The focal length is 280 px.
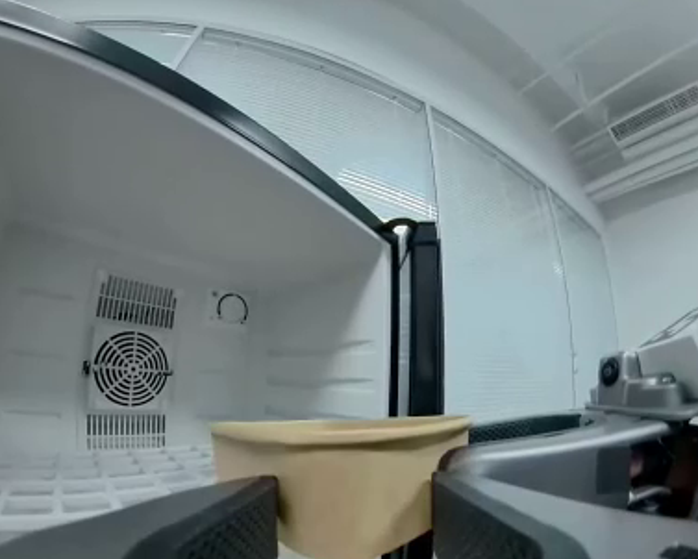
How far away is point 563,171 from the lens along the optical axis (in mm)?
2062

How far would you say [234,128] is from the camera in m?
0.18

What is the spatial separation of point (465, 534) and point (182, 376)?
339 millimetres

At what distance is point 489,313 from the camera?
111.3cm

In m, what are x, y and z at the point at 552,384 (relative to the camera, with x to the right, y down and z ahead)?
(1.094, 0.508, 1.214)

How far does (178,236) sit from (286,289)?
0.16m

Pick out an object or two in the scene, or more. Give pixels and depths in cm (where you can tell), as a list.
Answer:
- white wire shelf (32, 493)
- container (341, 482): 7.3 cm

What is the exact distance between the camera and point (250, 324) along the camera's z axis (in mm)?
389

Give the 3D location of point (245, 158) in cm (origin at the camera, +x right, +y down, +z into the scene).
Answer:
(-7.2, -8.8, 19.1)

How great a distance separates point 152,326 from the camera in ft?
0.92

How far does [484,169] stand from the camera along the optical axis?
1424 mm

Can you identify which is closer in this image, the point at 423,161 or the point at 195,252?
the point at 195,252

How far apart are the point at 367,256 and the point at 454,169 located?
1204 mm

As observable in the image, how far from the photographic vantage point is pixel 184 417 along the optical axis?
11.09 inches

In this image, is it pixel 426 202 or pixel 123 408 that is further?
pixel 426 202

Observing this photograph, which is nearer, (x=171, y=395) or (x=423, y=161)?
(x=171, y=395)

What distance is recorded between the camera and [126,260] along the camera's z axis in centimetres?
27.6

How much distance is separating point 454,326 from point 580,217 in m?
1.95
